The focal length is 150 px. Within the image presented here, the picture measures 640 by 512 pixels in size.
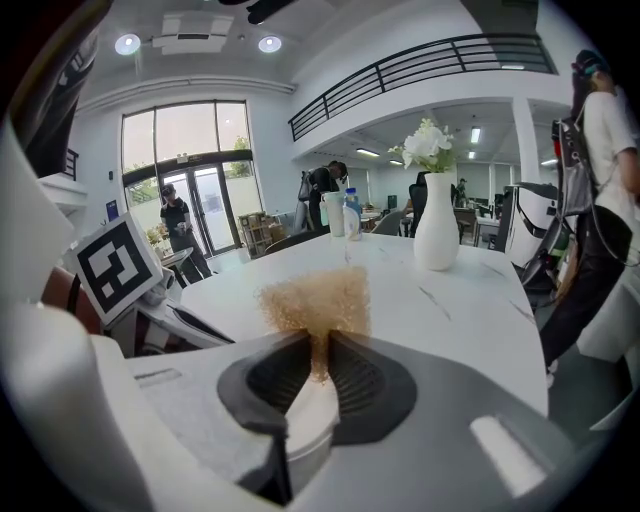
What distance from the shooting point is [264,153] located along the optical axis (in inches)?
140.20

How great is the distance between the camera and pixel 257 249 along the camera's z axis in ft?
10.279

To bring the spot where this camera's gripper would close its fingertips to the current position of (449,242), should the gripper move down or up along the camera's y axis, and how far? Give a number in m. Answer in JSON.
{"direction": "up", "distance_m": 0.077}

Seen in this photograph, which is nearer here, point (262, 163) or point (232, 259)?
point (232, 259)

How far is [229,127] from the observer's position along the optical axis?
9.848 ft

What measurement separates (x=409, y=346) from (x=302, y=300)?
151 millimetres

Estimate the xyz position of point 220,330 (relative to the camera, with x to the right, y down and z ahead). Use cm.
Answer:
(-16.9, 12.8, 21.0)

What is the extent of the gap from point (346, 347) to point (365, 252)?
0.393 m

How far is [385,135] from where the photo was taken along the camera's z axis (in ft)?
10.206

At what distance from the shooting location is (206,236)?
3.357 meters

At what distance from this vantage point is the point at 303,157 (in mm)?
4242

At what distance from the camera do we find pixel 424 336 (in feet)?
0.512

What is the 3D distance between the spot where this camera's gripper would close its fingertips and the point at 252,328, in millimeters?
161

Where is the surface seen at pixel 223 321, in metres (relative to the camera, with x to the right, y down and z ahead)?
(-0.176, 0.122, 0.231)

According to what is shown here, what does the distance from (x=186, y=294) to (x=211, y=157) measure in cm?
440.7

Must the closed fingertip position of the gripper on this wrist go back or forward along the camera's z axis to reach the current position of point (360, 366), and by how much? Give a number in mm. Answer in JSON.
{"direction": "back", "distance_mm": 42}

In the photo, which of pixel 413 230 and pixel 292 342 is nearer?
pixel 292 342

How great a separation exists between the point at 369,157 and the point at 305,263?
5.773m

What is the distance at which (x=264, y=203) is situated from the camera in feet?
12.621

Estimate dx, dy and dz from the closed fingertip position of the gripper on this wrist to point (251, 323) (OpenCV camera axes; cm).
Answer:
(-10.9, 6.2, 11.8)

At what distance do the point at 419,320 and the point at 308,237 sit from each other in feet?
3.815

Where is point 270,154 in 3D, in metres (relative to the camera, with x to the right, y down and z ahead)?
(-1.421, -2.802, 3.661)

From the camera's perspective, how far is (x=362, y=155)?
4567 millimetres

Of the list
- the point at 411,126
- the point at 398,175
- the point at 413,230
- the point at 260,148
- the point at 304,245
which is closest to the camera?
the point at 304,245

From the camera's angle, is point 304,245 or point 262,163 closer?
point 304,245

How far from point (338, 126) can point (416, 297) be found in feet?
12.803

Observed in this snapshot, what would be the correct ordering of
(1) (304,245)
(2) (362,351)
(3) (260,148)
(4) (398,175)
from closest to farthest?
(2) (362,351), (1) (304,245), (3) (260,148), (4) (398,175)
